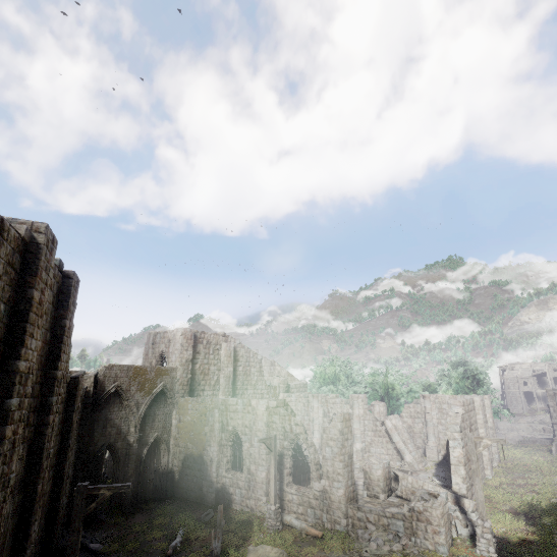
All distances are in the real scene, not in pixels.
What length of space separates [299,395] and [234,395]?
804cm

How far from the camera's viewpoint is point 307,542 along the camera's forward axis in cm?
1528

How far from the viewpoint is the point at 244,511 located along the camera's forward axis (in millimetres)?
20096

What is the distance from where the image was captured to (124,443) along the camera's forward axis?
2276 centimetres

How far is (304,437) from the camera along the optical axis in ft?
62.7

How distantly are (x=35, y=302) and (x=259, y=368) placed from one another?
28.7m

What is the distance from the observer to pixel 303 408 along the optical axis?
116 feet

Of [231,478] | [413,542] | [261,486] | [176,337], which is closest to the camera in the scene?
[413,542]

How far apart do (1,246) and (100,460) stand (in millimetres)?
18719

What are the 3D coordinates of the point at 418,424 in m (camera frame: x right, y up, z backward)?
(14.24, -15.04, -32.63)

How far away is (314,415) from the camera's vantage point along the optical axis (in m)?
33.9

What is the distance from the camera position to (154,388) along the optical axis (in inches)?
997

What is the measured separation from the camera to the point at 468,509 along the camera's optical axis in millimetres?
16817

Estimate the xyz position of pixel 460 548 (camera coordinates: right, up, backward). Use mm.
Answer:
(8174, -12172, -14058)

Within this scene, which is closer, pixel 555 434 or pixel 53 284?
pixel 53 284

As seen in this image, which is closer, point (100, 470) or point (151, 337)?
point (100, 470)

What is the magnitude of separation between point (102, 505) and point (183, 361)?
1160cm

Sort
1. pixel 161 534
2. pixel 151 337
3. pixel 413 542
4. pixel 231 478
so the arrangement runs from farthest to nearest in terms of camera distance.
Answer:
pixel 151 337, pixel 231 478, pixel 161 534, pixel 413 542

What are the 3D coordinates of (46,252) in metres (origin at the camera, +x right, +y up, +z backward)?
(-7.03, 0.75, -9.88)

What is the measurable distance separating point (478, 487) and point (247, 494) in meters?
13.5

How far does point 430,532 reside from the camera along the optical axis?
13.9 meters

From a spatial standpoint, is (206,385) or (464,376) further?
(464,376)

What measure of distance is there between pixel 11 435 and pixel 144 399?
1708 centimetres
